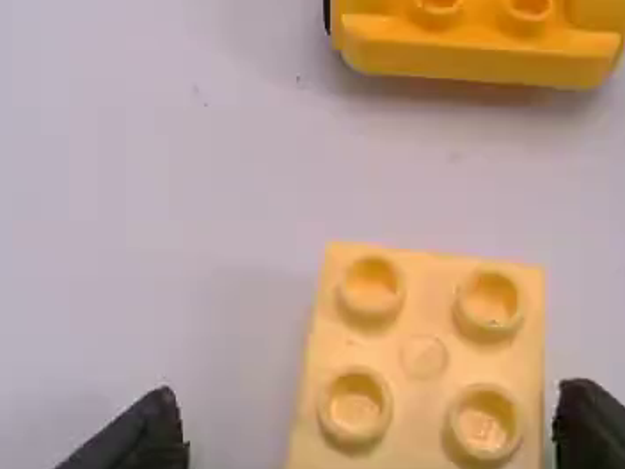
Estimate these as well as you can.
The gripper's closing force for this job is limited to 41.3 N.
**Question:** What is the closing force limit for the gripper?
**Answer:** 41.3 N

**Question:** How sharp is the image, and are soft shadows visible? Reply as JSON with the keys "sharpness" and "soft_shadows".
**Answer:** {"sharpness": "slightly blurry", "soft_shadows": true}

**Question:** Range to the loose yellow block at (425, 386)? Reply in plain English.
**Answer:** The depth of the loose yellow block at (425, 386) is 0.087 m.

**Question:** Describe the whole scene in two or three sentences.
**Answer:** A pale yellow toy brick with four round studs sits on a plain whitish surface, between two dark gripper tips at the lower edges of the photo. A deeper yellow plastic piece, also with studs, is partly visible at the top right. The rest of the surface is mostly bare, with a few tiny specks.

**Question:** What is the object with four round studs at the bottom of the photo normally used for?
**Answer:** Building toy structures

